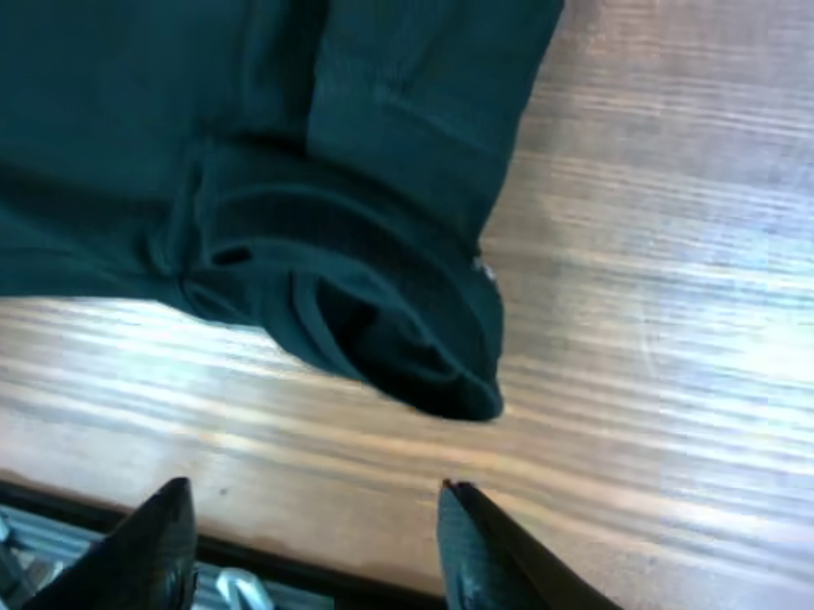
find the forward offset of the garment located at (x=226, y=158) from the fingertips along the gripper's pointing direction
9.9 centimeters from the fingertips.
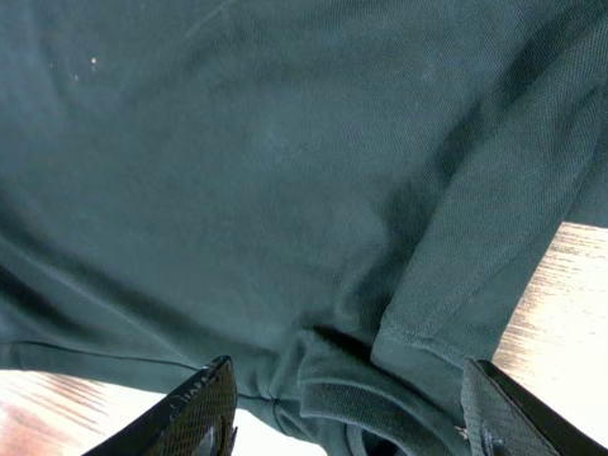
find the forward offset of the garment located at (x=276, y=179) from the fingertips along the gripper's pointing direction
14.1 centimeters from the fingertips.
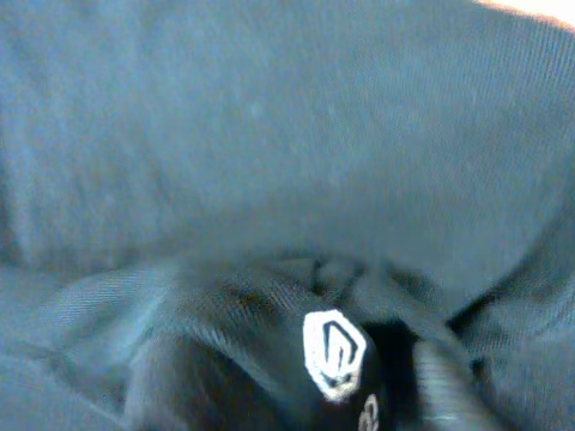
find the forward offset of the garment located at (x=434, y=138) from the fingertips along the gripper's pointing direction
6.6 centimeters from the fingertips.
